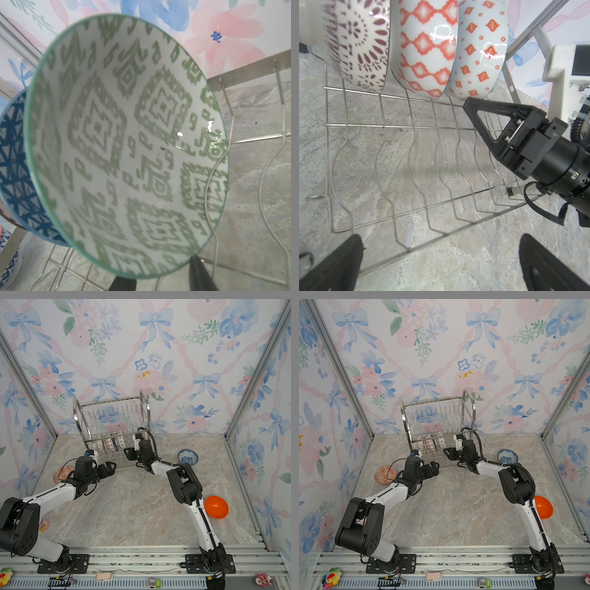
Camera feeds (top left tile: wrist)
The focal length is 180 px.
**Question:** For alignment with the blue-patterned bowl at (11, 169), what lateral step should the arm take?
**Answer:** Something like 8.1 centimetres left.

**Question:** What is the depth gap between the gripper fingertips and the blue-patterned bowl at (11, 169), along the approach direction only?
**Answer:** It's 2.8 centimetres.

